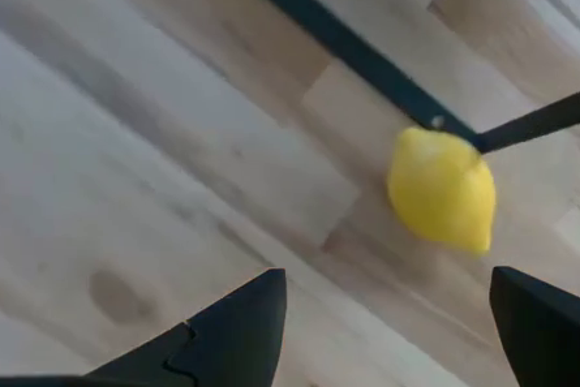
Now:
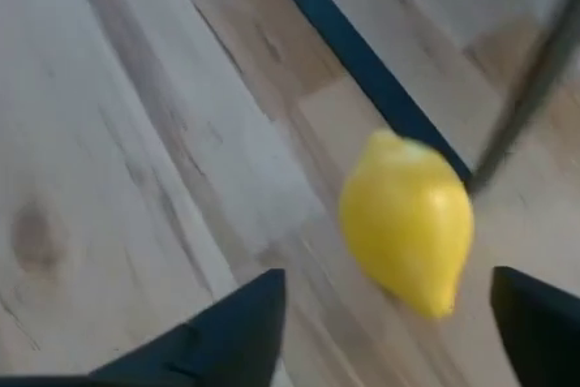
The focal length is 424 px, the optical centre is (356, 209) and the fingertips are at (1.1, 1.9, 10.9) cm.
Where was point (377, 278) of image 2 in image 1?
[430, 238]
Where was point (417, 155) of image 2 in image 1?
[447, 145]
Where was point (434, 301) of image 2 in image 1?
[476, 242]
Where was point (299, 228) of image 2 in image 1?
[348, 214]
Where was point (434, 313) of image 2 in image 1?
[478, 248]
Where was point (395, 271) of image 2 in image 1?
[445, 231]
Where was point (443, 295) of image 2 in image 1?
[482, 237]
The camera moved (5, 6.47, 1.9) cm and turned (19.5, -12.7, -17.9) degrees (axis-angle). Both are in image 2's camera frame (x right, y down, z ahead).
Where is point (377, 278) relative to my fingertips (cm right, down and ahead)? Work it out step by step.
Match in image 1: (430, 238)
Lens distortion: small
Without the rotation = (430, 238) rotated by (-19.5, 12.7, 17.9) degrees = (505, 441)
Disparity in y = 441 − 278 = 163 px
Pixels from centre = 441 − 209 = 232 px
Depth = (focal length × move down − pixels from centre × move ahead) / disparity = (424 × 6.47 − 232 × 1.9) / 163 = (2743.28 − 440.8) / 163 = 2302.48 / 163 = 14.1 cm
Right of the camera = (x − centre x) × depth / focal length = (377 − 356) × 14.1 / 424 = 0.7 cm
Down from the camera = (y − centre y) × depth / focal length = (278 − 209) × 14.1 / 424 = 2.3 cm
From the fingertips = (right, down, depth) − fingertips = (0.7, 2.3, 14.1) − (1.1, 1.9, 10.9) = (-0.4, 0.4, 3.2) cm
Is that point where the fingertips would close? no
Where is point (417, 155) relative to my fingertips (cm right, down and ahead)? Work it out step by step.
Match in image 1: (447, 145)
Lens distortion: small
Without the rotation = (447, 145) rotated by (-19.5, 12.7, 17.9) degrees = (548, 340)
Disparity in y = 340 − 155 = 185 px
Pixels from centre = 340 − 209 = 131 px
Depth = (focal length × move down − pixels from centre × move ahead) / disparity = (424 × 6.47 − 131 × 1.9) / 185 = (2743.28 − 248.9) / 185 = 2494.38 / 185 = 13.5 cm
Right of the camera = (x − centre x) × depth / focal length = (417 − 356) × 13.5 / 424 = 1.9 cm
Down from the camera = (y − centre y) × depth / focal length = (155 − 209) × 13.5 / 424 = -1.7 cm
From the fingertips = (right, down, depth) − fingertips = (1.9, -1.7, 13.5) − (1.1, 1.9, 10.9) = (0.8, -3.6, 2.6) cm
Is that point where the fingertips would close? no
